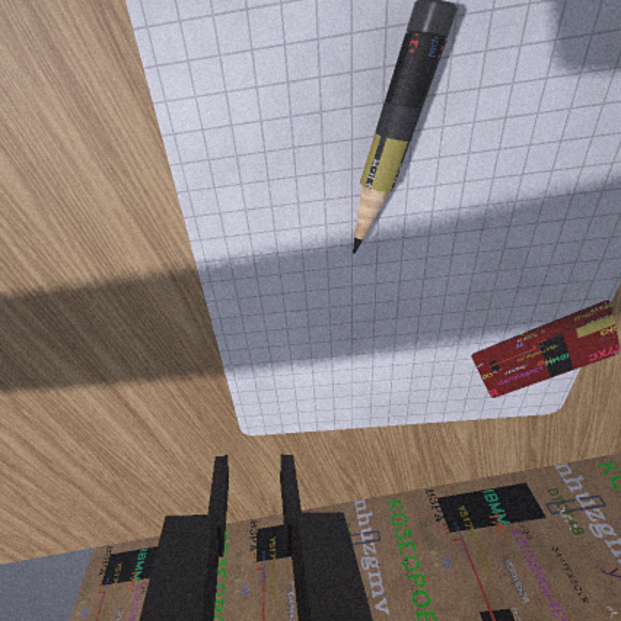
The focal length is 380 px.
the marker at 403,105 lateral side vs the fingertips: Right
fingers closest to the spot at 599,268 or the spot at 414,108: The spot at 414,108
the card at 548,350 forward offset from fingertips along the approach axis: 5 inches
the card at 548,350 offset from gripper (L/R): Right 8 inches
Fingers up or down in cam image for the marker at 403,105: Up
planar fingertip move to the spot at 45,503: Left 8 inches, then down 9 inches
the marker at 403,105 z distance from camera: 6 inches
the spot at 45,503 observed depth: 15 inches
